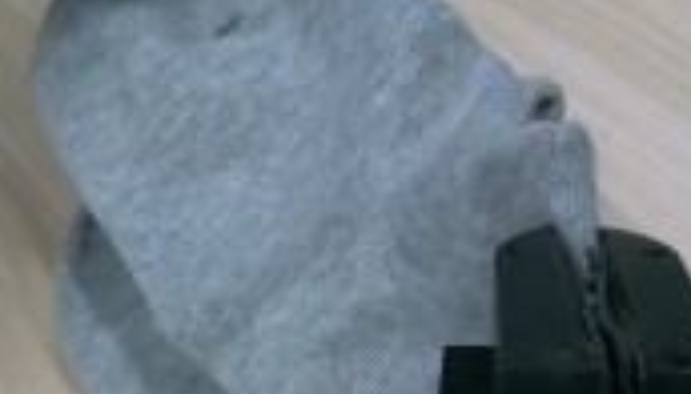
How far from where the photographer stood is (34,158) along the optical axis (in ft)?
0.833

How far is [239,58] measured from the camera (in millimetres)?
183

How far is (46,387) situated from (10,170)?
0.231ft

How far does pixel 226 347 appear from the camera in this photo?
0.161 metres

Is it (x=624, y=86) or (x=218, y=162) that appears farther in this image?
(x=624, y=86)

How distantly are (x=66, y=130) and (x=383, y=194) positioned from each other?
0.242ft

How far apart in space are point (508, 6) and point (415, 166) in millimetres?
113

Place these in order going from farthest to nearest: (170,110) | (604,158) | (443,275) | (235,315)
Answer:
(604,158), (170,110), (235,315), (443,275)

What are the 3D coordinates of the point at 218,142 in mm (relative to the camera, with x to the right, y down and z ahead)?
(-24, -10, 178)

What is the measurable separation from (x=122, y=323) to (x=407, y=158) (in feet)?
0.282

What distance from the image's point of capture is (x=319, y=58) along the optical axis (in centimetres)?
17.5

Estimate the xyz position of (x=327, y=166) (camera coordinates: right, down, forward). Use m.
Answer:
(-0.003, -0.005, 0.165)

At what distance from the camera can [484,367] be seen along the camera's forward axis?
0.085m

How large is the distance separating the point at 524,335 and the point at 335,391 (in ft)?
0.239

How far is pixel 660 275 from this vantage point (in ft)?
0.281

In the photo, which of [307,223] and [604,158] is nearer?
[307,223]

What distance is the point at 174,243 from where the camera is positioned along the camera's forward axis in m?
0.173

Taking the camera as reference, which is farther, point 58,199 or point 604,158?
point 58,199

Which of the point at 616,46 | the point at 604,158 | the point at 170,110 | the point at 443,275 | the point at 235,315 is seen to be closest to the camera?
the point at 443,275

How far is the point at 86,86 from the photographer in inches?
7.53

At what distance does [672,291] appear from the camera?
8.3cm

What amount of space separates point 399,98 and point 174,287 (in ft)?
0.179

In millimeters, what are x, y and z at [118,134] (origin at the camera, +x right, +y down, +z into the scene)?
(-44, -12, 186)
